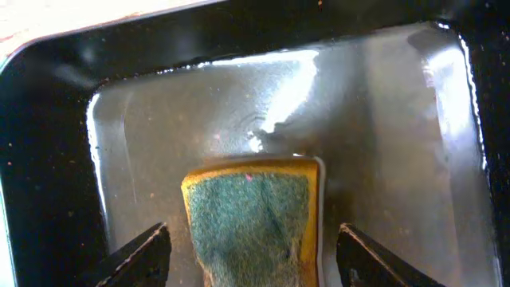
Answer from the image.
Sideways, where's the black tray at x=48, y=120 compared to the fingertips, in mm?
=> left by 86
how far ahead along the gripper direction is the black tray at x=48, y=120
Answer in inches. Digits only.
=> 1.1
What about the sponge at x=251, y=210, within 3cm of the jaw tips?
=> Yep
